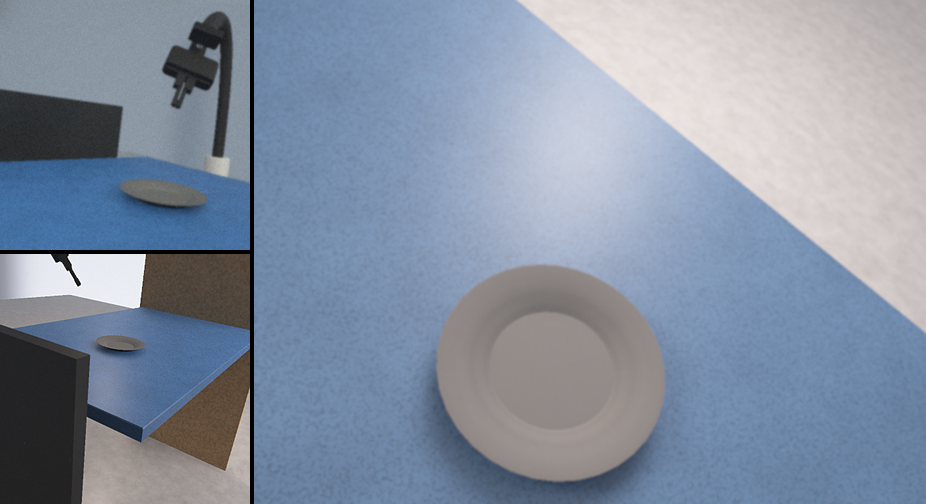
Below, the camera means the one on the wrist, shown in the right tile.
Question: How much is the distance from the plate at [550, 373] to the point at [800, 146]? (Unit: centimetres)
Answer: 191.1 centimetres

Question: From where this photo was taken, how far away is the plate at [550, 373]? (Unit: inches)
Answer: 13.7 inches

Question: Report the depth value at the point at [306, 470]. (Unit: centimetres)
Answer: 28.2 centimetres

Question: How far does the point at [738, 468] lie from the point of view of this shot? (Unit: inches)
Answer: 13.7 inches

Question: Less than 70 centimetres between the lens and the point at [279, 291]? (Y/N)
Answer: Y

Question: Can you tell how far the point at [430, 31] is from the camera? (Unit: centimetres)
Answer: 53.0 centimetres

